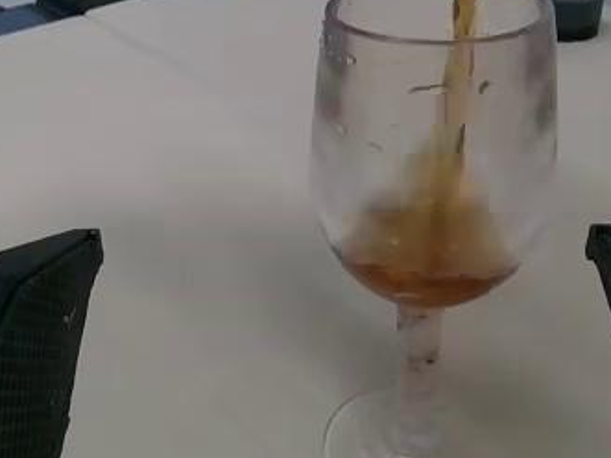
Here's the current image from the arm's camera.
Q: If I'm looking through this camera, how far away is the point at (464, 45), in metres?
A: 0.172 metres
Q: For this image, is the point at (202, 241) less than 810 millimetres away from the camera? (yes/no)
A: yes
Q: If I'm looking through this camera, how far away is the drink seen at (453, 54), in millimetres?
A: 173 millimetres
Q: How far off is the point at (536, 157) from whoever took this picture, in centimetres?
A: 20.3 centimetres
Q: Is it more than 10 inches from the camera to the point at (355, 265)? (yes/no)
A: no
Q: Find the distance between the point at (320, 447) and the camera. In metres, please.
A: 0.287 metres
